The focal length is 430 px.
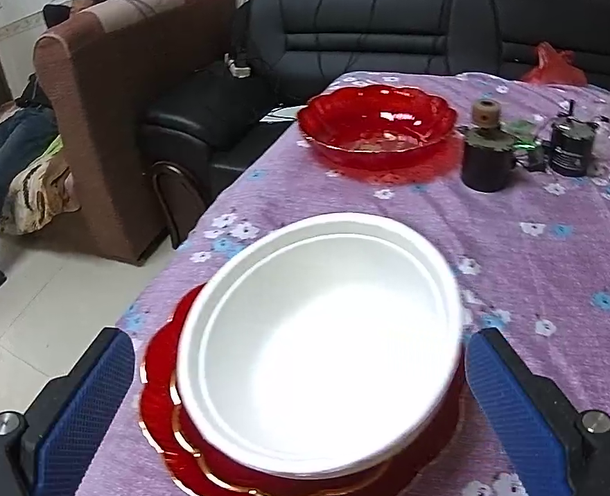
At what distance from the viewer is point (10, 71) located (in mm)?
2443

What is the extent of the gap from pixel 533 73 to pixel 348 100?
33.21 inches

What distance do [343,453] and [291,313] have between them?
0.394 ft

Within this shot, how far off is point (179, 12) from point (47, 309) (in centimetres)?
124.5

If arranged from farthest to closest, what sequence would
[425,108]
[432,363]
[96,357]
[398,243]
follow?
[425,108] → [398,243] → [432,363] → [96,357]

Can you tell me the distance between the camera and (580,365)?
264mm

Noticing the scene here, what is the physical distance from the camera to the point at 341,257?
0.852 ft

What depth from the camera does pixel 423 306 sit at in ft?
0.732

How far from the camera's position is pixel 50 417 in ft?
0.234

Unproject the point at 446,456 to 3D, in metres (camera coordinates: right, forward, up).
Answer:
(0.089, 0.237, -0.133)

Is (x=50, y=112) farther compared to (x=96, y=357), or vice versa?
(x=50, y=112)

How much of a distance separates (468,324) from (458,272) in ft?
0.181

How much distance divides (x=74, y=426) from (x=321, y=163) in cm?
46.0

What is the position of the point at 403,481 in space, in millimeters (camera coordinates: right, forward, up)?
(51, 193, -121)

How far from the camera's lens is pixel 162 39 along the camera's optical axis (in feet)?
4.329

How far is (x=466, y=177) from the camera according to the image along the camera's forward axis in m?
0.450

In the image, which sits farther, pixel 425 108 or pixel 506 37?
pixel 506 37

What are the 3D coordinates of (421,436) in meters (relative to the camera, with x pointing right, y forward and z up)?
(0.065, 0.218, -0.107)

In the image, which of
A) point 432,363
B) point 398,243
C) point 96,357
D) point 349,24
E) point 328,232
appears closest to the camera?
point 96,357

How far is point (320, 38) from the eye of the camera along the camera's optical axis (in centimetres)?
145.9

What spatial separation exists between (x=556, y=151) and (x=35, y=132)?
6.171 feet

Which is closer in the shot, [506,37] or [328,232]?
[328,232]

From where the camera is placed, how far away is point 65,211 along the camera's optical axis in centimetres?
143.7
